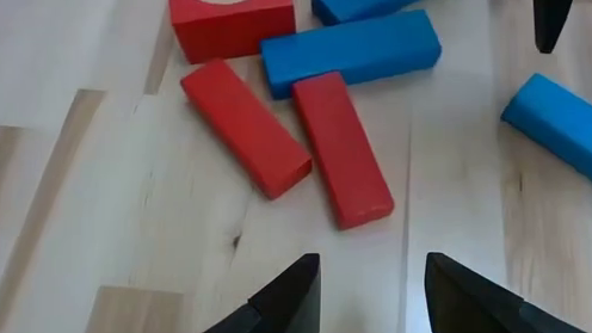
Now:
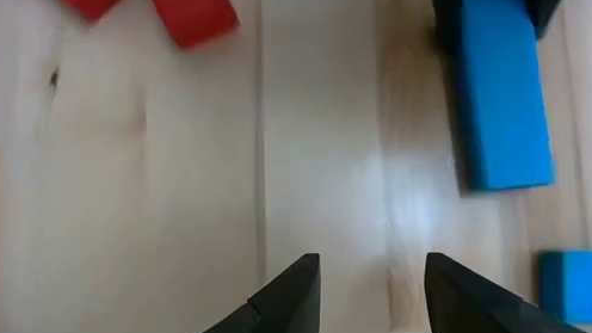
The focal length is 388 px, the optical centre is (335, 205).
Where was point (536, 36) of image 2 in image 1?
moved
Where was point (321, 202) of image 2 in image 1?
out of view
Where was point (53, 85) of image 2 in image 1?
[235, 247]
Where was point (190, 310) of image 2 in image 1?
out of view
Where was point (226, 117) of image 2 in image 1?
[375, 293]
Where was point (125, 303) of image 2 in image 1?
out of view
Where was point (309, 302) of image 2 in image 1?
on the gripper
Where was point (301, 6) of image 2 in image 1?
[444, 204]
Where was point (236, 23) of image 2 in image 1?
[391, 214]
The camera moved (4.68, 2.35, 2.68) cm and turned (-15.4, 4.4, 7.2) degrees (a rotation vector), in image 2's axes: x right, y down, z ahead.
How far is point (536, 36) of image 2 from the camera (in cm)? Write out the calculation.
In image 1: it moved, so can't triangulate
Depth by eye ≈ 14.4 cm
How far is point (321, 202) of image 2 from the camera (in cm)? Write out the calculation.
In image 1: out of view, so can't triangulate
Depth by eye ≈ 14.3 cm
